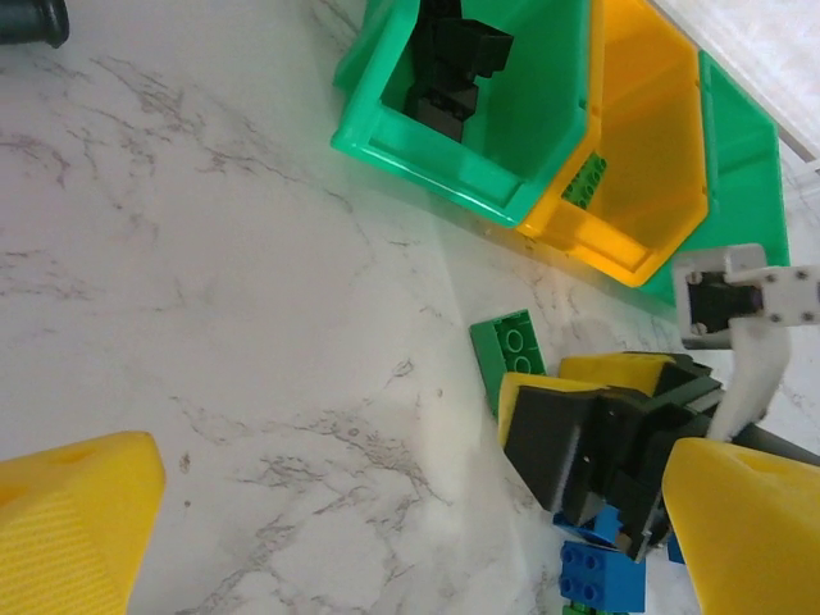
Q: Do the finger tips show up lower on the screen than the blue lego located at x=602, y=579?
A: nope
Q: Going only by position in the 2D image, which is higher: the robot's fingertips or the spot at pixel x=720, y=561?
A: the robot's fingertips
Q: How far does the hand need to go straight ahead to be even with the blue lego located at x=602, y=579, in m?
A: 0.103
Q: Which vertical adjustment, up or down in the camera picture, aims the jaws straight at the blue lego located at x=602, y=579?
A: down
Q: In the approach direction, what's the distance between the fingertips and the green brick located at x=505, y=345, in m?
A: 0.172
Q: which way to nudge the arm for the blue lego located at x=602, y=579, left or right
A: right
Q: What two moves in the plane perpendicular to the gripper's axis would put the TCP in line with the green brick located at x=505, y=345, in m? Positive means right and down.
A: 0.052, 0.089
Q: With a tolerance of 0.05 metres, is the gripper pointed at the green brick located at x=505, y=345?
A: nope
